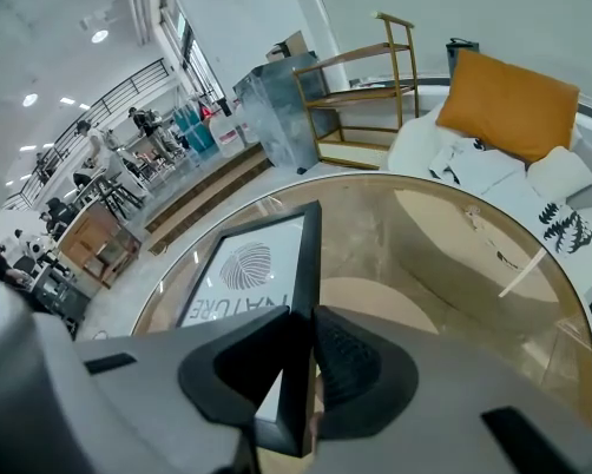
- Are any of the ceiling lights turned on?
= Yes, several ceiling lights are lit.
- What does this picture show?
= A gripper holds a dark picture frame over a round glass table, in a large white room with furniture and equipment in the background.
- What distance separates the wooden rack located at (361,79) from the camera, in centimetres? Digits only.
= 109.2
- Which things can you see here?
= There is a picture frame, a round glass table, a cushion, a shelf rack, some bottles, a railing and the gripper's jaws.
- What's the depth to the surface at (459,144), in centimetres? Digits only.
= 47.8
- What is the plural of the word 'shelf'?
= The plural of 'shelf' is 'shelves'.
- For the surface at (295,109) and the surface at (271,73), how much farther from the camera is the first, in centimetres? Digits only.
= 19.2
